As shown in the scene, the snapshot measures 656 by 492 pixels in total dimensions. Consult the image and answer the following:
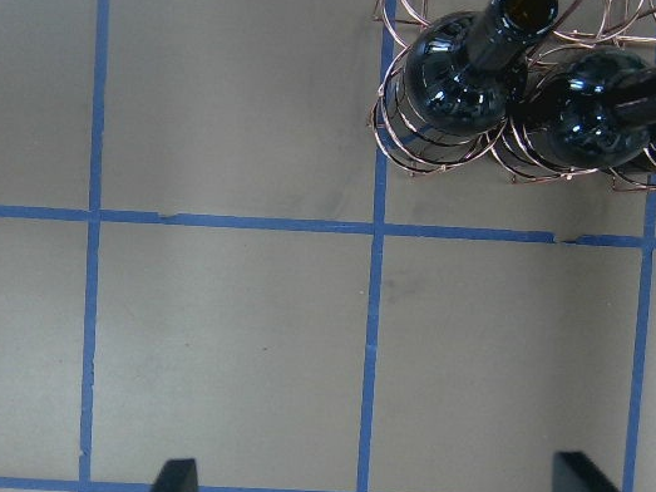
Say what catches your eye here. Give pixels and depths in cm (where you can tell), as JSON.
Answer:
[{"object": "bottle", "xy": [458, 78], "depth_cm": 31.7}, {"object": "basket", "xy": [389, 142]}]

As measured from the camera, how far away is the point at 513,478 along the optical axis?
0.514 m

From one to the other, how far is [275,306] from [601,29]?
364mm

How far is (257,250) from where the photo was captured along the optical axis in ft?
1.647

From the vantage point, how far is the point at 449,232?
50.3 cm

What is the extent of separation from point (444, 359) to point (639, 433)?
18.8cm

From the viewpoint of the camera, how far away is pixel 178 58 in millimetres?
494

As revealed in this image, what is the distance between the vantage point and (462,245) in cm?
50.4

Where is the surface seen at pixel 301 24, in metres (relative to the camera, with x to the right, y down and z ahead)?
(-0.022, -0.188, 0.493)

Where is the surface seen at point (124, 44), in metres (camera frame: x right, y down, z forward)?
(-0.172, -0.170, 0.493)

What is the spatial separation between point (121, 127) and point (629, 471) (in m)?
0.540

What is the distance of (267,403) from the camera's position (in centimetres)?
50.8

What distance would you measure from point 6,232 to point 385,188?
0.328 meters

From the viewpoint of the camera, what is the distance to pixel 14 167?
1.628 ft

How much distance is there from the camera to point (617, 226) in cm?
50.5
